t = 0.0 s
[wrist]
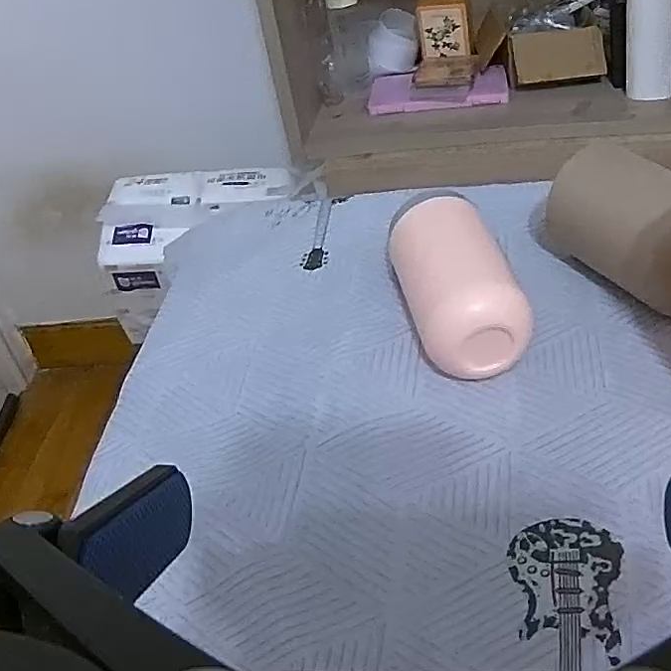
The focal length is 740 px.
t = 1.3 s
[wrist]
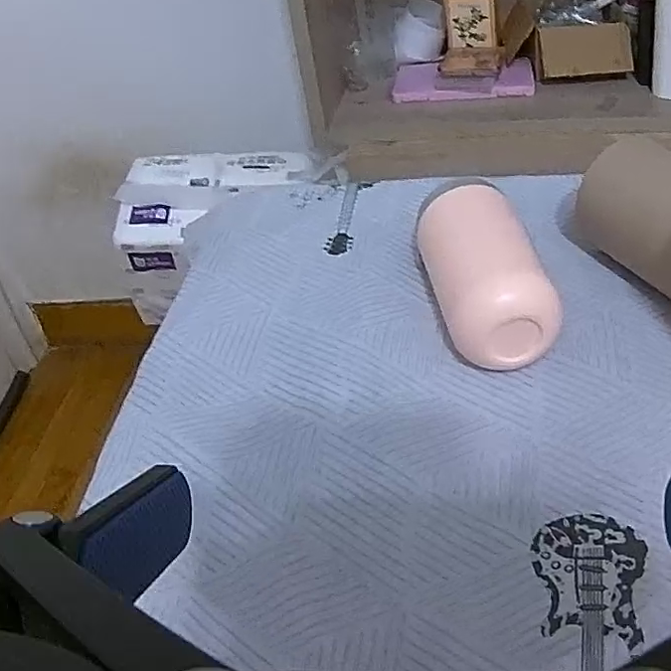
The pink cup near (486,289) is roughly 6.0 cm across.
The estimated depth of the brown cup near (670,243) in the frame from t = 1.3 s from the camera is 39.1 cm.
